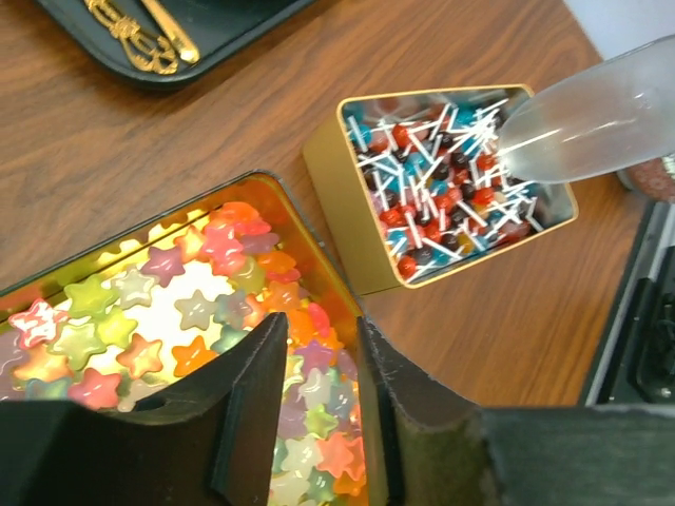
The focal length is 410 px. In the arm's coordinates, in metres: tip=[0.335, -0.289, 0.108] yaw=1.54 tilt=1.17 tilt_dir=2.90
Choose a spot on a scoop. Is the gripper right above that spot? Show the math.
Scoop: at (605, 120)
Going straight down, the gripper lands at: (253, 342)
Error right in the image ≈ 0.147 m
Error up in the image ≈ 0.110 m
Image right, in the arm's axes = (cos(yaw), sin(yaw)) = (cos(1.54), sin(1.54)) = (0.031, 1.000)
Image up, in the arm's axes = (-sin(yaw), cos(yaw)) = (-1.000, 0.031)
Move = error right × image right + error up × image up = 0.147 × (0.031, 1.000) + 0.110 × (-1.000, 0.031) = (-0.105, 0.150) m
Goal = tip + move = (0.335, -0.289) + (-0.105, 0.150) = (0.230, -0.139) m
Distance to move = √((-0.105)² + 0.150²) = 0.183 m
Lined up (within 0.02 m)? 0.183 ≥ 0.02, so no
